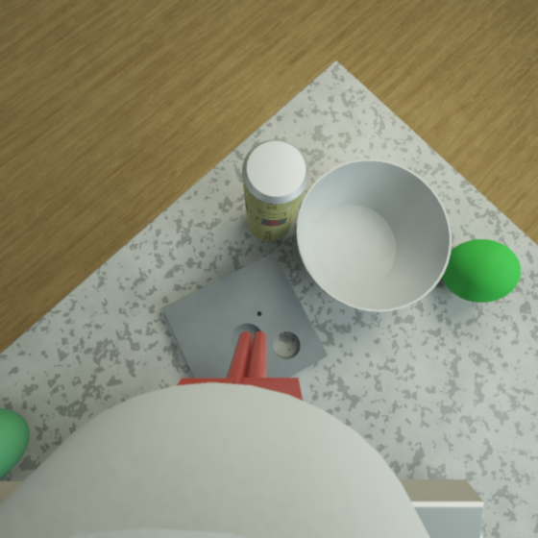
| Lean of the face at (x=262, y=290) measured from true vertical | 90 degrees |
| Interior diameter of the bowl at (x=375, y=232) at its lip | 15.3 cm |
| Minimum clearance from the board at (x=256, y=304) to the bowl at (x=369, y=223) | 2.8 cm |
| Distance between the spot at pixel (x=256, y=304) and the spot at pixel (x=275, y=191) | 14.5 cm |
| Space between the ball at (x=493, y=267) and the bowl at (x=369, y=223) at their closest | 2.4 cm |
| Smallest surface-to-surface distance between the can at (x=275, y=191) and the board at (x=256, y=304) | 1.4 cm |
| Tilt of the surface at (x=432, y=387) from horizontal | 0 degrees |
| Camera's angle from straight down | 8 degrees |
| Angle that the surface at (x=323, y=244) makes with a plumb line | 90 degrees |
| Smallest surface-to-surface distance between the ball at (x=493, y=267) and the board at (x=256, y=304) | 15.7 cm |
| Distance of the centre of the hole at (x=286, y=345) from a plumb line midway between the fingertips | 3.9 cm |
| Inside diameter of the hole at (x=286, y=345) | 3.0 cm |
